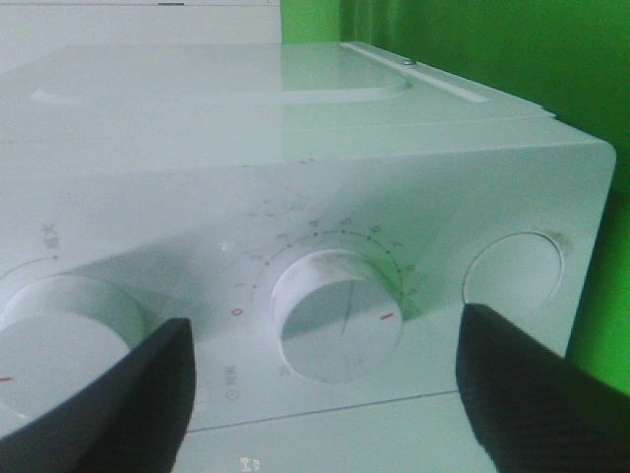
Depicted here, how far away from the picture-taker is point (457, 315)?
0.167m

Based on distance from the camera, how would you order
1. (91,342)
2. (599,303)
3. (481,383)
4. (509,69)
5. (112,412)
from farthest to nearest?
(509,69)
(599,303)
(91,342)
(481,383)
(112,412)

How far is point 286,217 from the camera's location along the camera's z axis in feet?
0.462

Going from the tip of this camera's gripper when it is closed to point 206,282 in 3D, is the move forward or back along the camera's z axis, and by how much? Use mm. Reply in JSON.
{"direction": "forward", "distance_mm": 25}

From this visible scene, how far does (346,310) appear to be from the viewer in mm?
138

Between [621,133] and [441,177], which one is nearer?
[441,177]

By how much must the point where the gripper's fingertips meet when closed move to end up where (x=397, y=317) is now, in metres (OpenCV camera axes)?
(0.024, -0.002, 0.022)

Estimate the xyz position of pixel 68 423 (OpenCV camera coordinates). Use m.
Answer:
(-0.033, 0.027, 0.066)

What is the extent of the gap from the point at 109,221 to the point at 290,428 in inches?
3.93

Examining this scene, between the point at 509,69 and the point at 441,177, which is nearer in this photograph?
the point at 441,177

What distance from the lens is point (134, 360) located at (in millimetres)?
87

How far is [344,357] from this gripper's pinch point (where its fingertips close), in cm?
2.8

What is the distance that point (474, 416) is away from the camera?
0.105 meters

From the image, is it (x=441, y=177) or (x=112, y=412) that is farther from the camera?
(x=441, y=177)

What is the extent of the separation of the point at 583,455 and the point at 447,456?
146 mm

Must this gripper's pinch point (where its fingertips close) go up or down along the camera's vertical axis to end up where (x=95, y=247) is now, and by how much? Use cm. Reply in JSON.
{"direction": "up", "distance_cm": 2.3}

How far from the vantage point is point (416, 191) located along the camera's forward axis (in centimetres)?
14.5

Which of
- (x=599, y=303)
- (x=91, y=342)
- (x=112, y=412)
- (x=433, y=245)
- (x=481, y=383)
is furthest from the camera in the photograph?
(x=599, y=303)

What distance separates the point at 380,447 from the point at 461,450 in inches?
1.39

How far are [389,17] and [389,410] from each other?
0.291m

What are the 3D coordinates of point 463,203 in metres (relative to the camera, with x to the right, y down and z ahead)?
(0.045, -0.004, 0.149)

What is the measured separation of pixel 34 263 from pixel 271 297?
0.065 m

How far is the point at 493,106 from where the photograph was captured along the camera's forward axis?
0.654 feet

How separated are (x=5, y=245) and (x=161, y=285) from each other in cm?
4.1

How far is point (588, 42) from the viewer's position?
0.608 feet

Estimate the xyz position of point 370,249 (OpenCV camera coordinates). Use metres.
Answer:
(0.017, 0.010, 0.150)

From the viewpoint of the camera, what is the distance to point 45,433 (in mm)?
63
